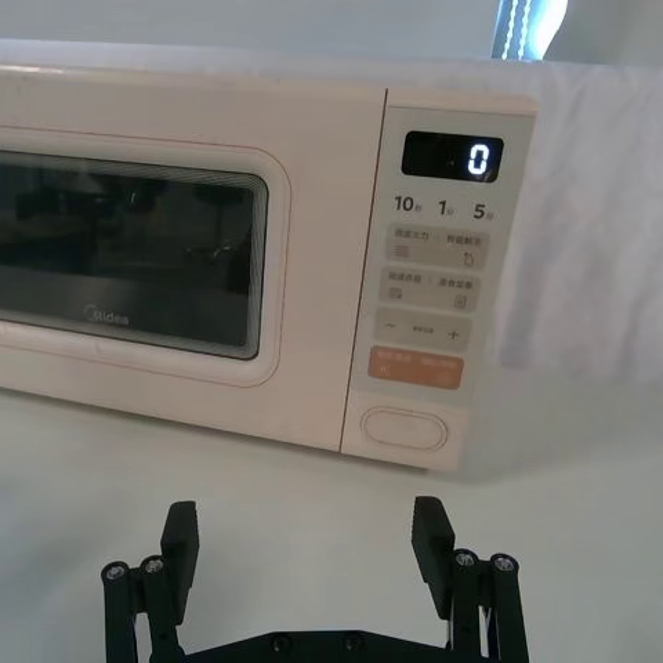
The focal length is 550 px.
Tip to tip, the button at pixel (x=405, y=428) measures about 6 centimeters.
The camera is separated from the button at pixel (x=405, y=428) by 37 centimeters.
